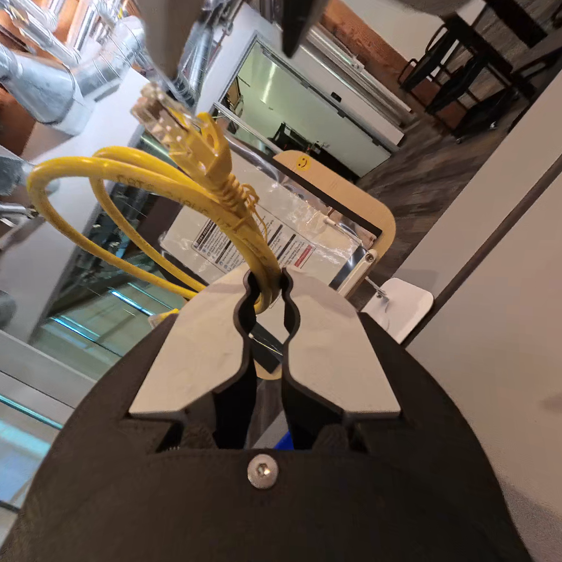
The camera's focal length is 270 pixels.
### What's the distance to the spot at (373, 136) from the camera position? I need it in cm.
about 387.8 centimeters

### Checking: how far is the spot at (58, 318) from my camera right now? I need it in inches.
about 151.3 inches

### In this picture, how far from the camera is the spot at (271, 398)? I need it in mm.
about 2620 millimeters

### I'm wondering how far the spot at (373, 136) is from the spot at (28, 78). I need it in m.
about 3.736 meters

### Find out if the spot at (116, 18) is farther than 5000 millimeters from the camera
no

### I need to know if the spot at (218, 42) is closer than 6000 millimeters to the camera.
yes

